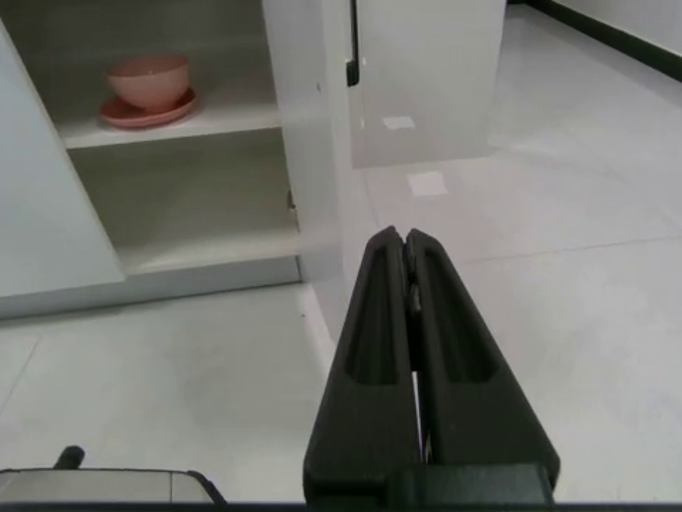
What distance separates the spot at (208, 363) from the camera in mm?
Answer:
~923 mm
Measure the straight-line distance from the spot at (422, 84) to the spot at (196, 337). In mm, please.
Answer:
~950 mm
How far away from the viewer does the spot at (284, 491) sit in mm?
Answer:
~720 mm
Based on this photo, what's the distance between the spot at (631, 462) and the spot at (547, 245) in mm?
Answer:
~533 mm
